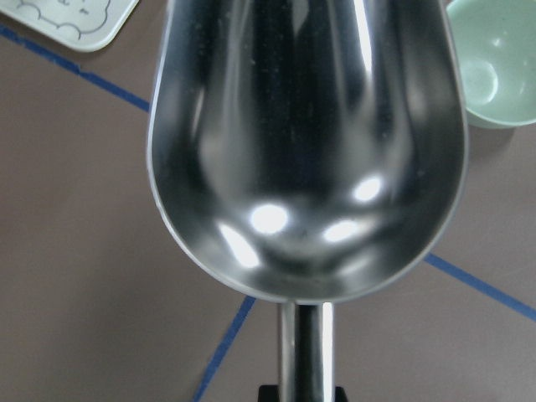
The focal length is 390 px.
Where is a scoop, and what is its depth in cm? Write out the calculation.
Location: (307, 148)
Edge pixels: (156, 200), (456, 200)
Size in pixels = 456 - 156 = 300 px
True size: about 11.0 cm
Distance from the camera = focal length * true size / size in pixels = 390 * 11.0 / 300 = 14.3 cm
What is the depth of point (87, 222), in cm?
36.9
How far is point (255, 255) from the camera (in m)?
0.135
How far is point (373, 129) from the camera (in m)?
0.145
